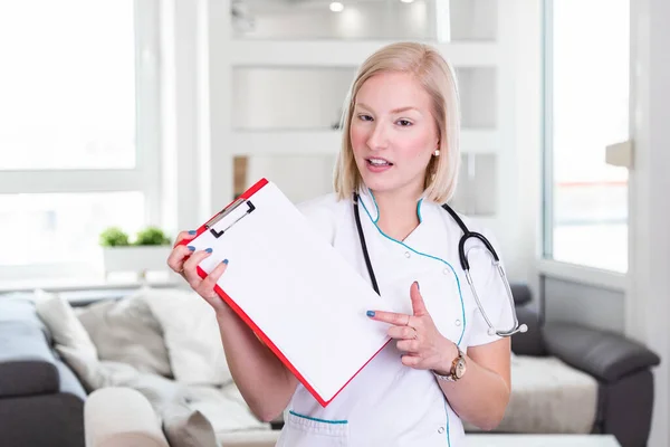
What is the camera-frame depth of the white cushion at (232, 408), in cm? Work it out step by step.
Edge pixels: (183, 386), (269, 428)
Physical size across the line of sight ≈ 32.9 cm
Size in the image = √((269 - 183)² + (428 - 386)²) = 96 px
Focal length ≈ 980 px
Distance = focal length × physical size / size in the image = 980 × 32.9 / 96 = 335.9 cm
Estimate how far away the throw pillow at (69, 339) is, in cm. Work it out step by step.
Edge pixels: (42, 290), (95, 389)
Physical size across the line of sight ≈ 41.6 cm
Size in the image = √((95 - 42)² + (389 - 290)²) = 112 px
Distance = focal length × physical size / size in the image = 980 × 41.6 / 112 = 364.0 cm
